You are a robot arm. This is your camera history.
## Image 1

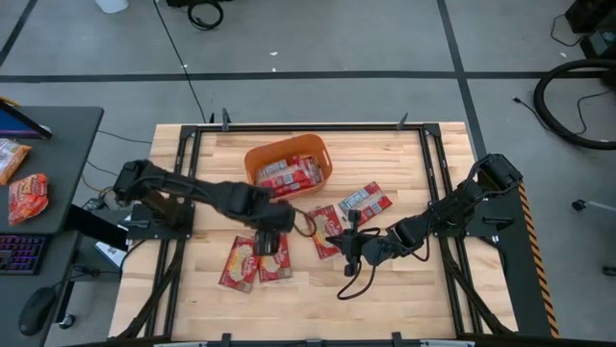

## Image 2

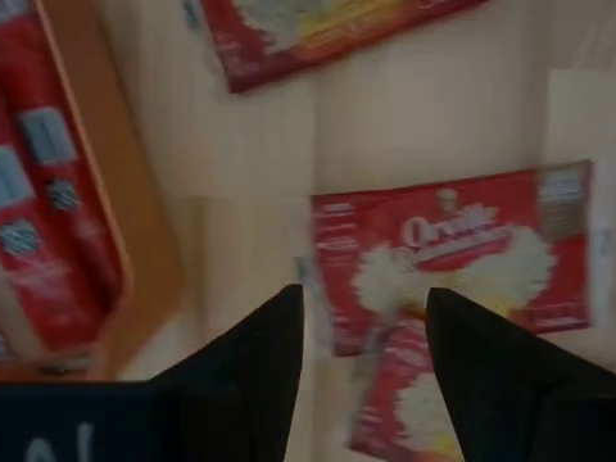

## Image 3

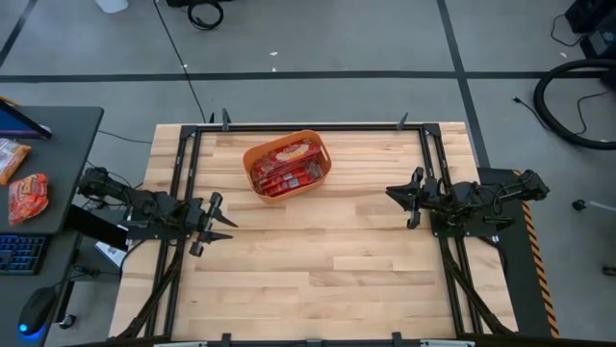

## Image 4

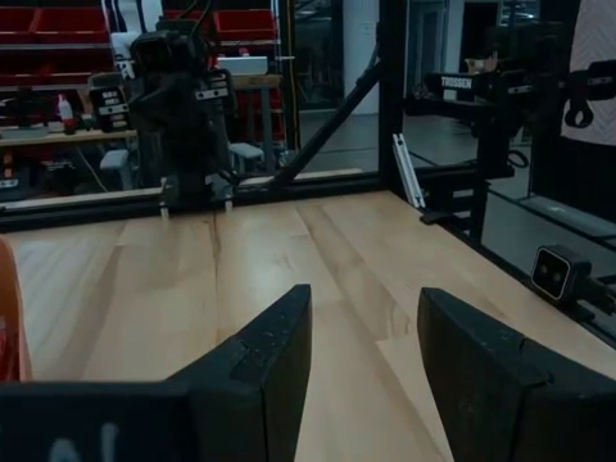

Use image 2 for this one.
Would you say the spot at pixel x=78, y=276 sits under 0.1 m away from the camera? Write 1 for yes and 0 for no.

0

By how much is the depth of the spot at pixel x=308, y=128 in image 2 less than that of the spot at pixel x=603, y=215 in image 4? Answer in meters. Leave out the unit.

2.304

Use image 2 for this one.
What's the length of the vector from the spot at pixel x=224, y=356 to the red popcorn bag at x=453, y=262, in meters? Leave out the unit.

0.207

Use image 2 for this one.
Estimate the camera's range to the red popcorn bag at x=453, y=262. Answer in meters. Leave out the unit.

0.248

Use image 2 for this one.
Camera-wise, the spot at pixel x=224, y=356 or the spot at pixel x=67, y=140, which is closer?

spot at pixel x=224, y=356

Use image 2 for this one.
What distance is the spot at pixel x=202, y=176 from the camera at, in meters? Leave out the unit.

0.276

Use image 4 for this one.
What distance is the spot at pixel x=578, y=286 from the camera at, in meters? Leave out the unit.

0.400

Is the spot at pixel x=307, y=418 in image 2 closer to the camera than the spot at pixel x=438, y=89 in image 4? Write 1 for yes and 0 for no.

1

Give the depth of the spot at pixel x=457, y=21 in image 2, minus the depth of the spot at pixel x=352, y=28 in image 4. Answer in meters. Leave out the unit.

-4.605

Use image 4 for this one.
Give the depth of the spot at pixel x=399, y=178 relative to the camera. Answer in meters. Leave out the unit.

0.798

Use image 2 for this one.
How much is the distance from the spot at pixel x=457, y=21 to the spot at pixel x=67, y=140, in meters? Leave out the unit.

0.232

